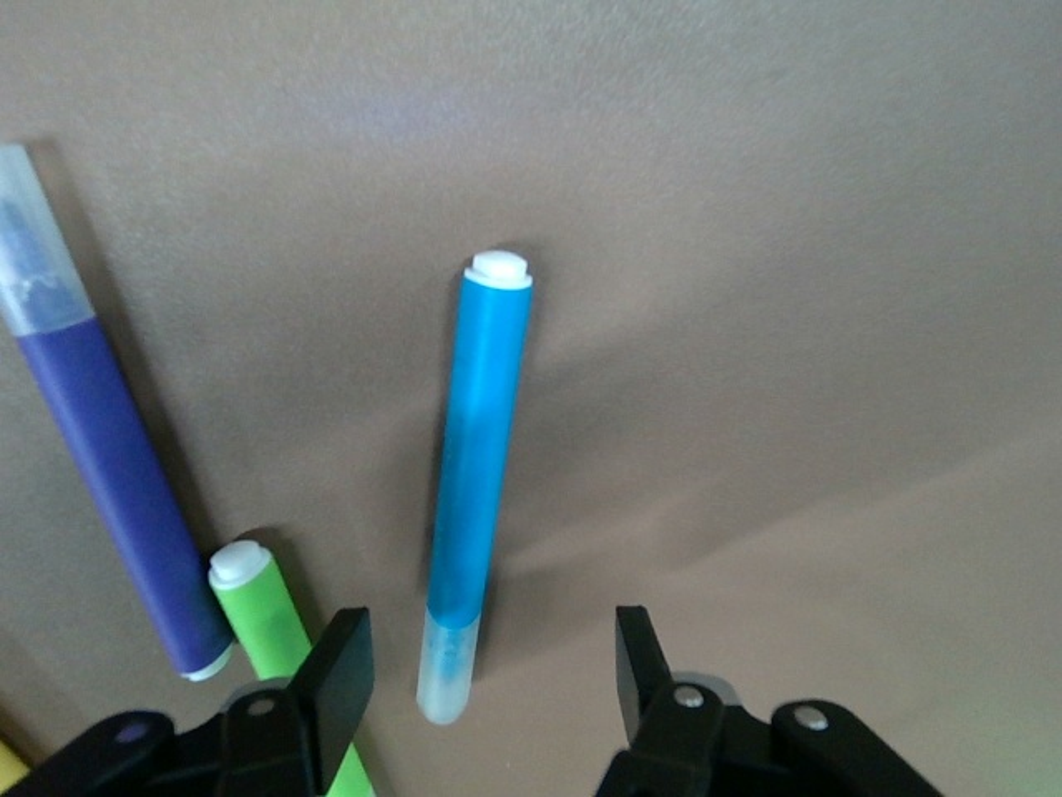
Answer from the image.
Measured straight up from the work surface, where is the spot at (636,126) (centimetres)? 0.0 cm
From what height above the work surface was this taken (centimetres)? 15.0 cm
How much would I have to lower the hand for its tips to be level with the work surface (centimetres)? 2.1 cm
